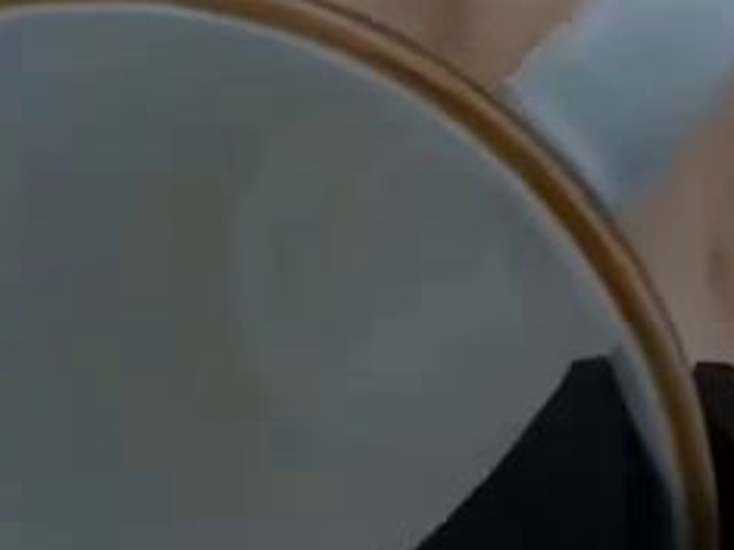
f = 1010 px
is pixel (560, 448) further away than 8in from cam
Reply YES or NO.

NO

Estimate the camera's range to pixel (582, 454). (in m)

0.080m

